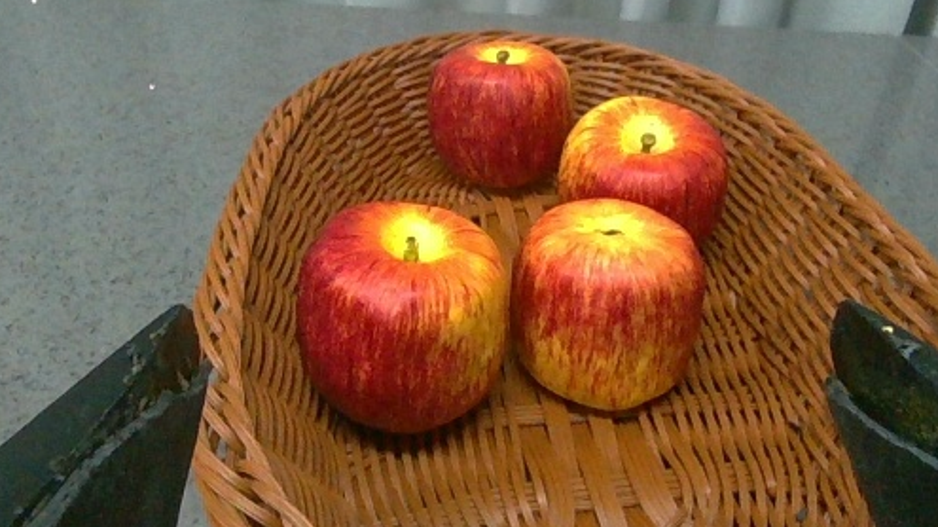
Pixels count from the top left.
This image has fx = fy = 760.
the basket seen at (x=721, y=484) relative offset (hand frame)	3.2 inches to the right, then 5.5 inches down, then 3.0 inches forward.
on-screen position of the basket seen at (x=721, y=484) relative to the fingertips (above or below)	Below.
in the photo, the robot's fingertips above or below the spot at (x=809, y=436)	Above.
